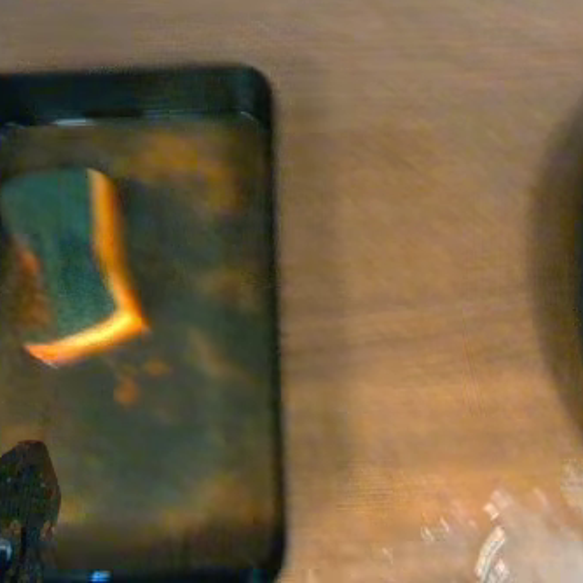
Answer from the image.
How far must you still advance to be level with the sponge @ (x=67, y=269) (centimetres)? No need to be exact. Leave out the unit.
19
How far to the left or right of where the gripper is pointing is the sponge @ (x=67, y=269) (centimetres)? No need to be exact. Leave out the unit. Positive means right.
-14
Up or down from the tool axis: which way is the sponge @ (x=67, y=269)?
down
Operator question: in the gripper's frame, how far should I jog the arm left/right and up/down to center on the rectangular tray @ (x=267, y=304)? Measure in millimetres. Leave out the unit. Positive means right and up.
(-39, -83)
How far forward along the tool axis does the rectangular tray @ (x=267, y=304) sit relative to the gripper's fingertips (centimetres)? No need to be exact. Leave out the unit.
20
